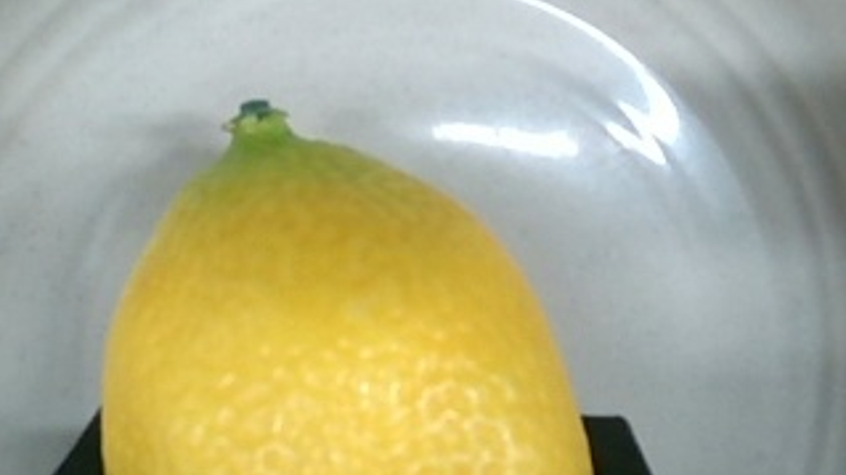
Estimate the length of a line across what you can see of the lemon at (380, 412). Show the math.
Physical span ~ 5.9 cm
Edges: (104, 412), (576, 412)
Span in the image = 576 - 104 = 472 px
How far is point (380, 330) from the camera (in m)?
0.12
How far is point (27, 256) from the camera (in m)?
0.15
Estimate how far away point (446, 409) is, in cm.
11.6
